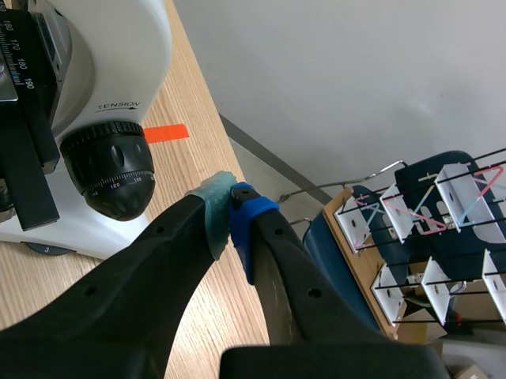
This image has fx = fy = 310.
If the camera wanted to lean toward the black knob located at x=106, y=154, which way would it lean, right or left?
left

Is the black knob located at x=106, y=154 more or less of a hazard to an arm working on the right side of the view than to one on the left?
less

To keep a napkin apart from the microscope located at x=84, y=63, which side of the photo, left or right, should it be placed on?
right

